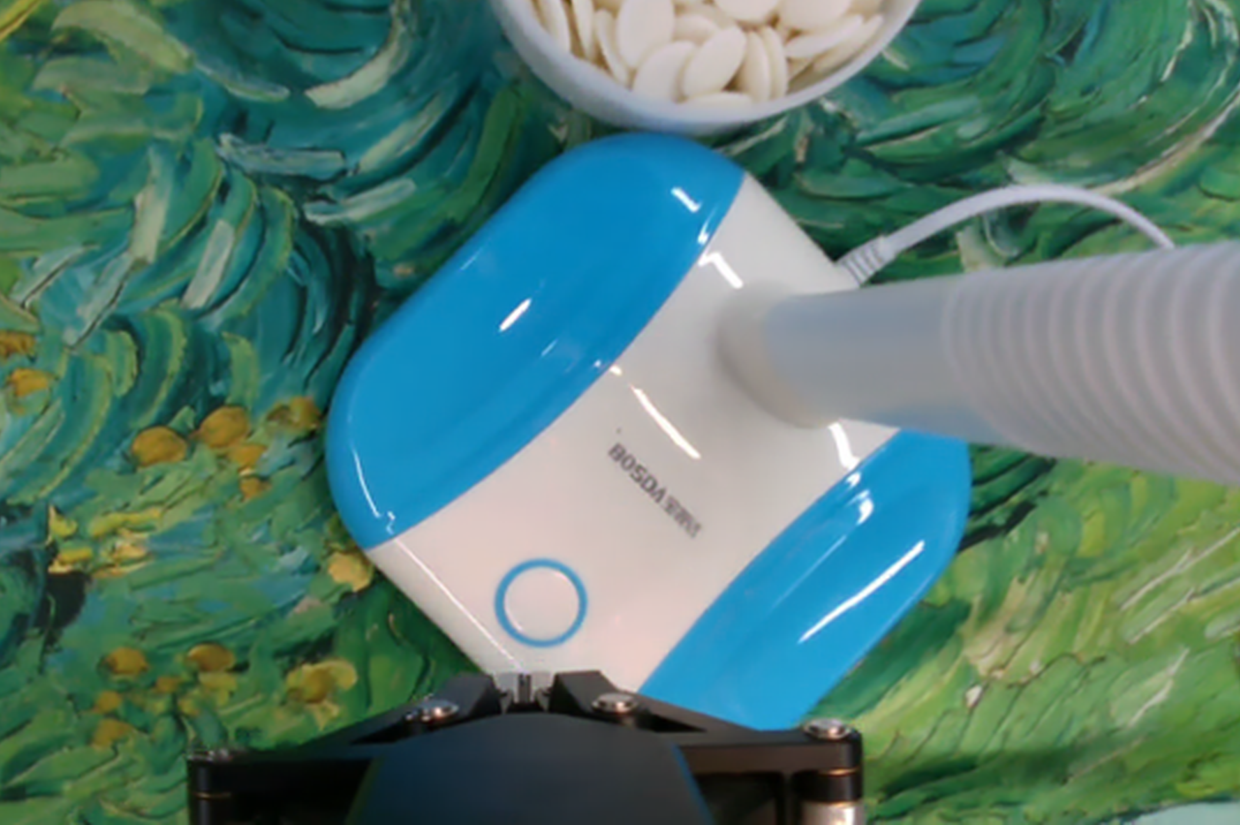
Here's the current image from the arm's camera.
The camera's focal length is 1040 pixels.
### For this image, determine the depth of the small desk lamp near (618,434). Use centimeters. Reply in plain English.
From where the picture was taken, the small desk lamp near (618,434) is about 30.1 centimeters away.

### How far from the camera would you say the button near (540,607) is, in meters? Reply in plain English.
In camera coordinates, the button near (540,607) has a depth of 0.304 meters.

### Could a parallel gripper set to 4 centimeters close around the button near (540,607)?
yes

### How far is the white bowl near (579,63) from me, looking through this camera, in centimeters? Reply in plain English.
The white bowl near (579,63) has a depth from the camera of 27.3 centimeters.

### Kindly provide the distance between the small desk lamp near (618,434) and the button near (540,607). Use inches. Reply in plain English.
The 3D distance between the small desk lamp near (618,434) and the button near (540,607) comes to 2.2 inches.

